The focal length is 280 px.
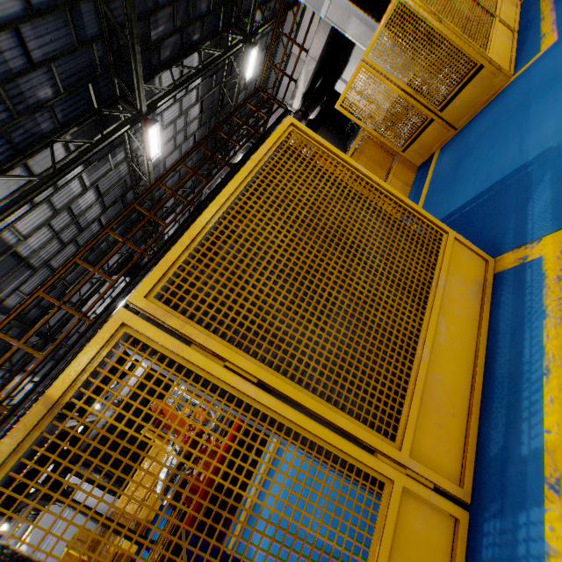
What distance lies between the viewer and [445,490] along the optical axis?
5.31 feet

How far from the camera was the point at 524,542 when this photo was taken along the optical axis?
135 cm

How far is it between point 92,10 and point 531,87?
33.8ft

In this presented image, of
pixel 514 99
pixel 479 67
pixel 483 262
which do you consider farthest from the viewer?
pixel 479 67

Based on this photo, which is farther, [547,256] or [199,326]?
[547,256]

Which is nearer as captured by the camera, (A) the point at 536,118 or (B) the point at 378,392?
(B) the point at 378,392

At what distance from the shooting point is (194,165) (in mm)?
18953

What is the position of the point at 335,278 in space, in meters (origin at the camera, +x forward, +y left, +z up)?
(1.94, -0.38, 0.02)

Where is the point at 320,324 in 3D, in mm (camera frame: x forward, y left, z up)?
(1777, -253, -275)

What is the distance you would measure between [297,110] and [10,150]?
348 inches

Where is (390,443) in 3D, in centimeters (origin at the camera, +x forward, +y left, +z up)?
(164, -64, -94)

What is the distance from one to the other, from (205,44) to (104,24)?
19.0ft

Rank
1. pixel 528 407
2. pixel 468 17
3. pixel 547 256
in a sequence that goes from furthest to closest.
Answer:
pixel 468 17, pixel 547 256, pixel 528 407

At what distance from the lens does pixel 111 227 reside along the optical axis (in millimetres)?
7078

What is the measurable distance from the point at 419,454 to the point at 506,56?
6534 millimetres

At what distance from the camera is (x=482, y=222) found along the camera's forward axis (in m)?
3.04

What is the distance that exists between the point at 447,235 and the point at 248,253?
1.84m

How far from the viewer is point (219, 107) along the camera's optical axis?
1717cm

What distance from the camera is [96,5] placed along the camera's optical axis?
7.50 metres

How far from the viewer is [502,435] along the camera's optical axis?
1.69 meters

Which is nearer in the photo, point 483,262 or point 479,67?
point 483,262

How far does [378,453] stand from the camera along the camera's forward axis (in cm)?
159

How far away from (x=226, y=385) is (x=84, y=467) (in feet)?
47.9
